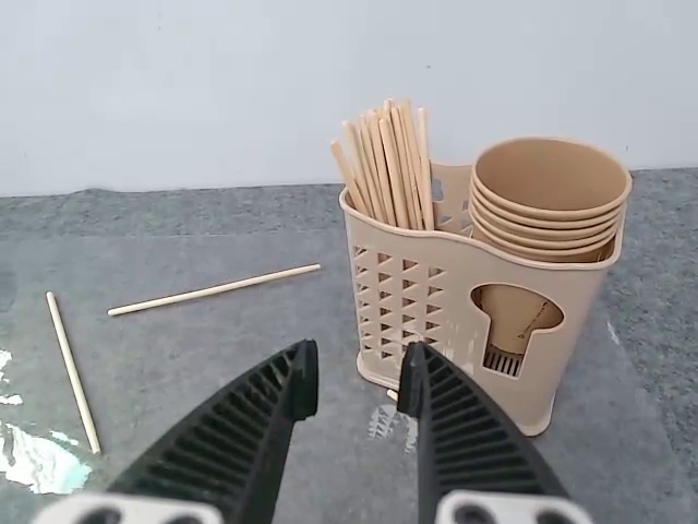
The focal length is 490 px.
Not the pixel distance, the real one: how far is the light blue scrap @ (38, 464) from the beige basket @ (404, 296)? Measure in metres. Leave out the unit.
0.276
For this image, determine the depth of the light blue scrap @ (38, 464). Measure in metres. Leave out the unit.
0.336
Does the camera see the spot at pixel (253, 313) at a greater distance than the beige basket @ (404, 296)?
Yep
